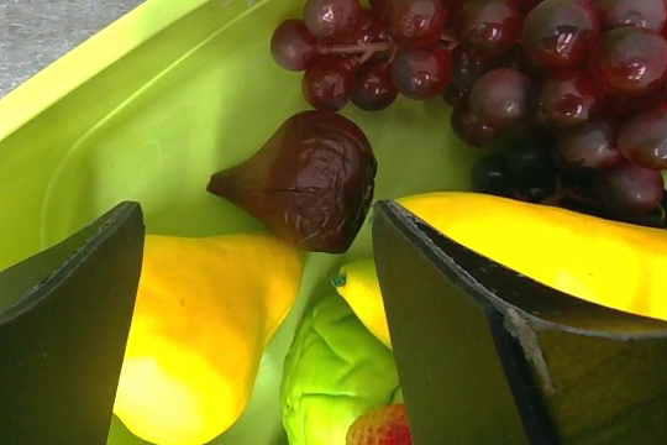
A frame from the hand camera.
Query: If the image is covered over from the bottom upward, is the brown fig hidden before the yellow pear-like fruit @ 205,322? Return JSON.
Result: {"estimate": "no"}
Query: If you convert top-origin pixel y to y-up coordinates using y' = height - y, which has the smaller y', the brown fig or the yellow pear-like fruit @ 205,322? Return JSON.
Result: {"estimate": "the yellow pear-like fruit"}
